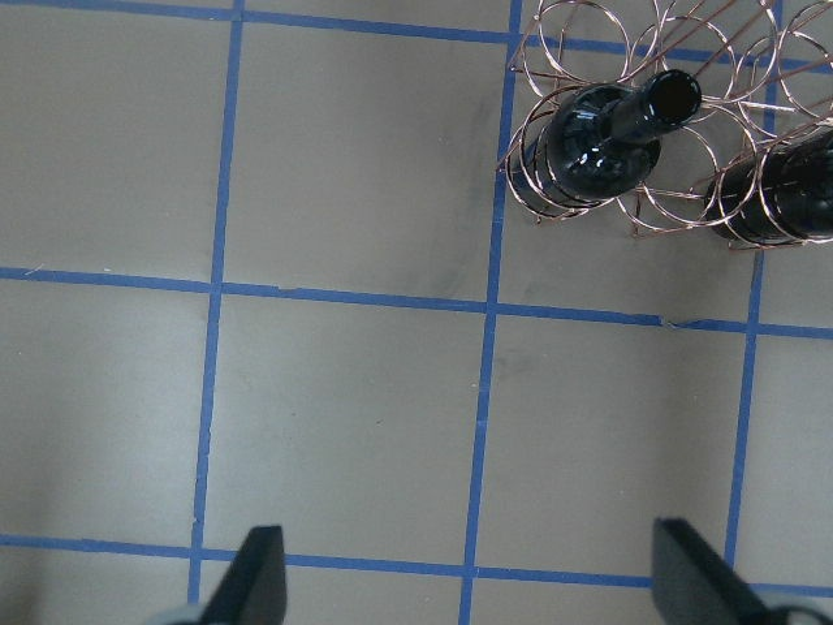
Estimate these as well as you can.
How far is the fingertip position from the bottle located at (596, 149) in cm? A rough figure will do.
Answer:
Looks like 26 centimetres.
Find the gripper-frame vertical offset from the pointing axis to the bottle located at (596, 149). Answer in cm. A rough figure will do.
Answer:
Move the gripper 14 centimetres up.
